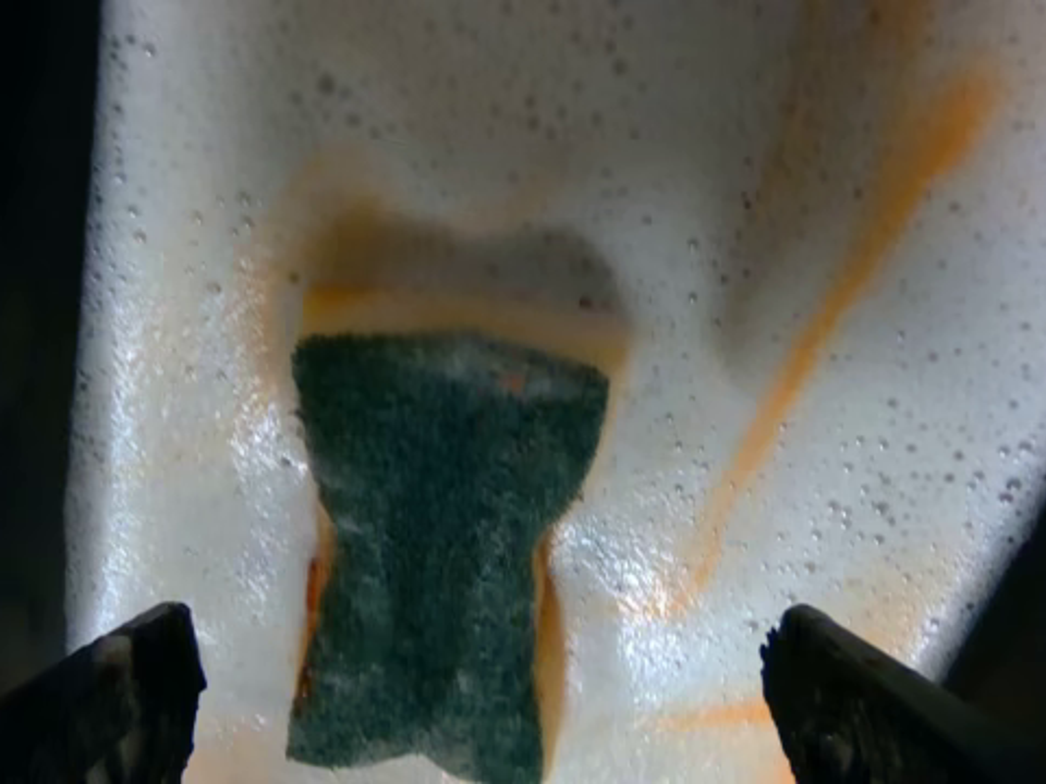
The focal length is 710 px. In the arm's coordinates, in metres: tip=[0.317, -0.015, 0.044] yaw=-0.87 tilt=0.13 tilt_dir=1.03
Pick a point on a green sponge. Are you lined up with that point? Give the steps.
Green sponge: at (449, 414)
Where the gripper would land: (483, 548)
Offset right in the picture: about -0.005 m
Offset up in the picture: about 0.023 m
Picture right, in the arm's axes = (cos(yaw), sin(yaw)) = (cos(-0.87), sin(-0.87)) = (0.645, -0.764)
Picture up, in the arm's axes = (-sin(yaw), cos(yaw)) = (0.764, 0.645)
Move = offset right * picture right + offset up * picture up = -0.005 * (0.645, -0.764) + 0.023 * (0.764, 0.645) = (0.014, 0.019) m
Goal = tip + move = (0.317, -0.015) + (0.014, 0.019) = (0.331, 0.004) m
Distance to move = sqrt(0.014^2 + 0.019^2) = 0.024 m
Lined up (within 0.02 m)? 0.024 >= 0.02, so no
